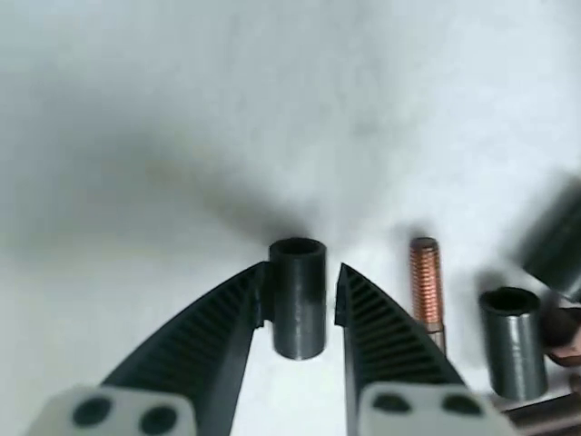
Prompt: From this photo, how wide is the black sleeve?
Response: Approx. 16 mm.

Prompt: I'm curious how long the black sleeve is.
Response: Approx. 39 mm.

Prompt: Now find how far the copper bolt located at (426, 282) is from the black sleeve located at (299, 312).
Response: Approx. 44 mm.

